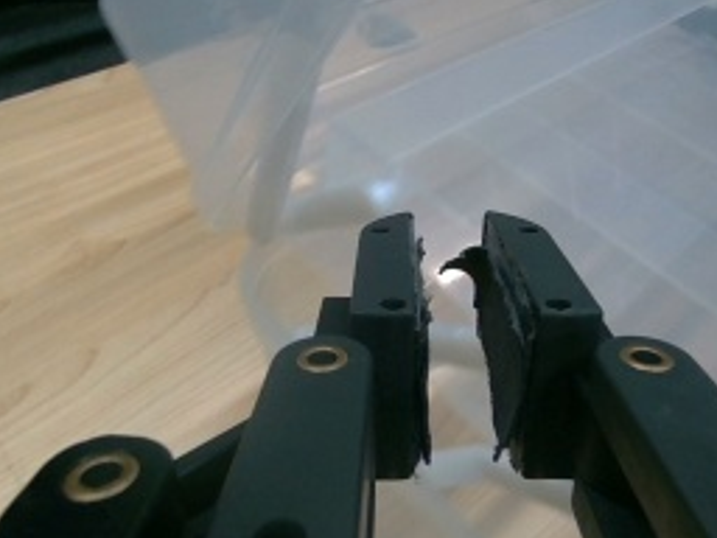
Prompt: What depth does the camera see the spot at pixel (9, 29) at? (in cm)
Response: ~179.0 centimetres

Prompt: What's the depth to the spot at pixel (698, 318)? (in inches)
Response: ~12.9 inches

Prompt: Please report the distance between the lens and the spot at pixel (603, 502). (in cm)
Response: ~7.4 centimetres

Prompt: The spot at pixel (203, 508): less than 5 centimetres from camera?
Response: no

